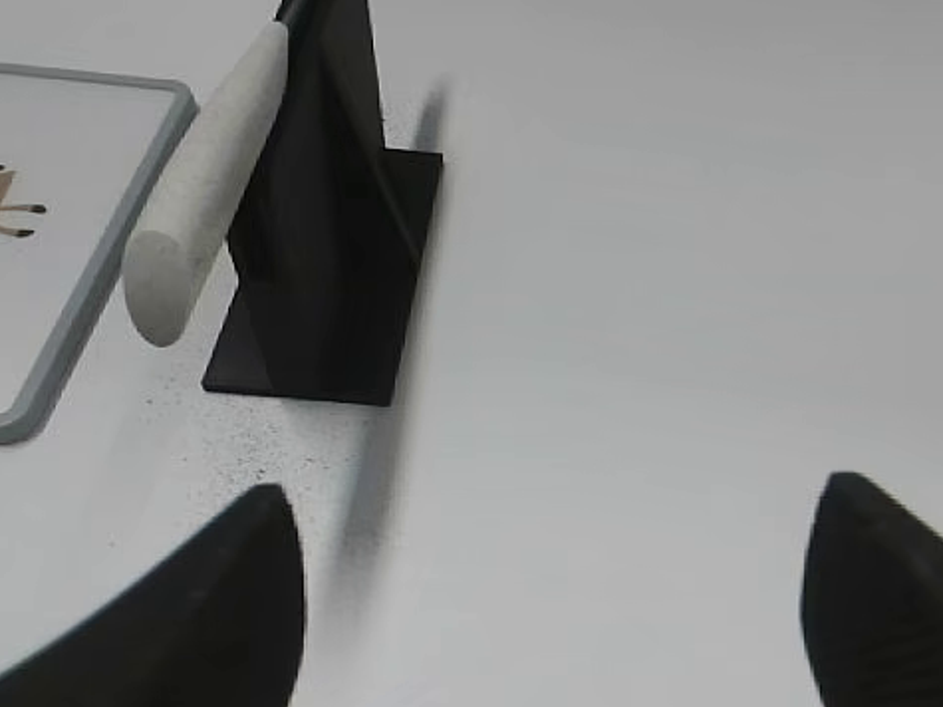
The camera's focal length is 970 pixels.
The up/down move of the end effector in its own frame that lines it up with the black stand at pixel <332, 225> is 4.5 centimetres down.
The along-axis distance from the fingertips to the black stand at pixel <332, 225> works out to 28.8 centimetres.
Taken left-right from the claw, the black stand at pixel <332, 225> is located 8.9 centimetres to the left.
